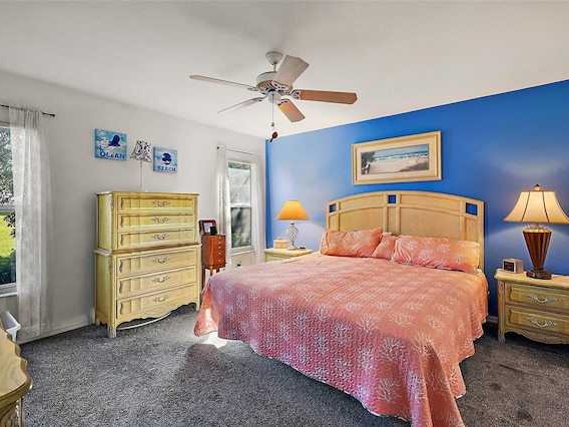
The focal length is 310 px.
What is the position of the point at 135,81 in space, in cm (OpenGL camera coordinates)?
(-144, 127, -299)

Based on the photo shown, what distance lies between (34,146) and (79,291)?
59.9 inches

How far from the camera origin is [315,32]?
2.13 meters

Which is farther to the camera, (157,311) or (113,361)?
(157,311)

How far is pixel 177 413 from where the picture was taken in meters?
1.91

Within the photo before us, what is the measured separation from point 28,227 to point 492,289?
15.4 ft

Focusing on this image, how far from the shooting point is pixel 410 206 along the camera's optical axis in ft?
12.5

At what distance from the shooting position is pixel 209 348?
277 centimetres

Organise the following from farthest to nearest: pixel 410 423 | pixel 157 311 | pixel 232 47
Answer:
pixel 157 311 > pixel 232 47 > pixel 410 423

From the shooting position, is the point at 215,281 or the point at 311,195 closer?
the point at 215,281

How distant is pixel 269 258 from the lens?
4535 millimetres

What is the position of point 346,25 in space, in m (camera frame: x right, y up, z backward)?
(0.41, 1.26, -2.05)

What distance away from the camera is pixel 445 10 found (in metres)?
1.88

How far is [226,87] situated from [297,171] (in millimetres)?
2155

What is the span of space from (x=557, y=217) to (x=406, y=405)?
2.28 metres

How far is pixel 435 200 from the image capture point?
11.9 feet

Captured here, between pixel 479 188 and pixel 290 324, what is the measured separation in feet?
8.83

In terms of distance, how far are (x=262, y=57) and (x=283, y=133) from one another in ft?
8.48

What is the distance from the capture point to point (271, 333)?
225cm

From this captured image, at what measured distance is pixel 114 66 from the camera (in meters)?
2.68

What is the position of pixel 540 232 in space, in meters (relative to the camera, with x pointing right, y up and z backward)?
(2.32, -0.17, -2.74)

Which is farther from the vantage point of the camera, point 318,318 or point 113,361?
point 113,361

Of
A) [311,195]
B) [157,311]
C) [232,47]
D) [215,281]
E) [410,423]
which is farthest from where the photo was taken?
[311,195]
